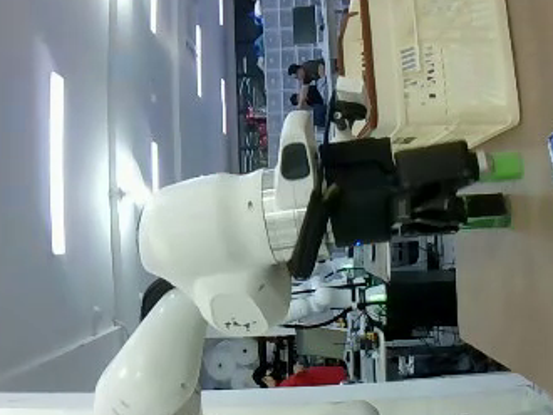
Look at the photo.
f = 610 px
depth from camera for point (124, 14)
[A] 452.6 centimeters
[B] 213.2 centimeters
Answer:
A
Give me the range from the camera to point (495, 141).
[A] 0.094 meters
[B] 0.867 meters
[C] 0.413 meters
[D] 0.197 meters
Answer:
B
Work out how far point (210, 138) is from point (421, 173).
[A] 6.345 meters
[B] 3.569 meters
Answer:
A
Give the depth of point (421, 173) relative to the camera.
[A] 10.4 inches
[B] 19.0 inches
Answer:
B
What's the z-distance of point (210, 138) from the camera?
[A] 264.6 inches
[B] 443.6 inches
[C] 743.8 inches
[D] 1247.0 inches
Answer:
A
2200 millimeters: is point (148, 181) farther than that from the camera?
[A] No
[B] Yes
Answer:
B
